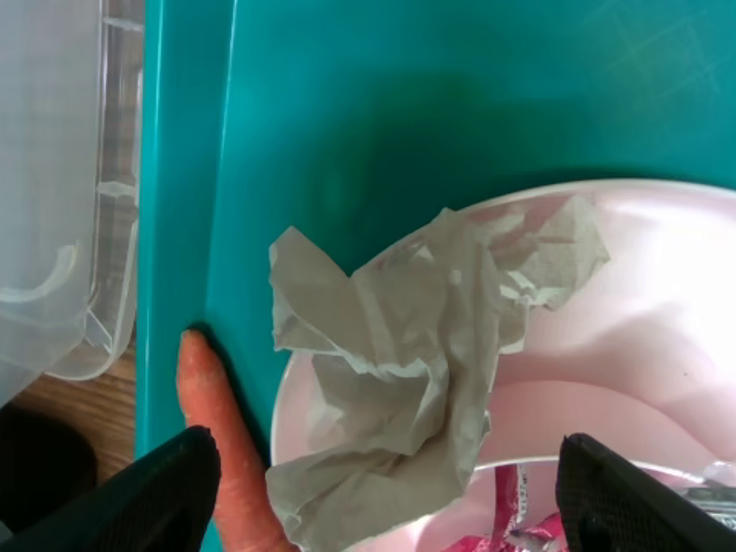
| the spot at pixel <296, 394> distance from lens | 14.7 cm |
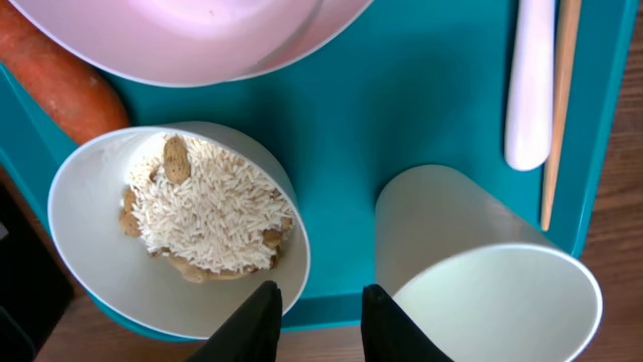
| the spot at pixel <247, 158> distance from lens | 12.7 cm |
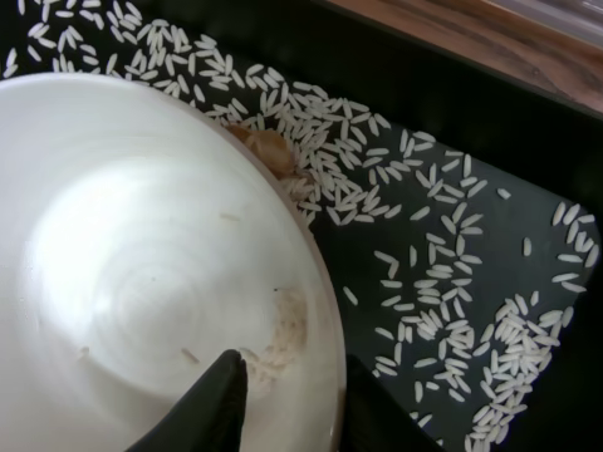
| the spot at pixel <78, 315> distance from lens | 12.2 cm |
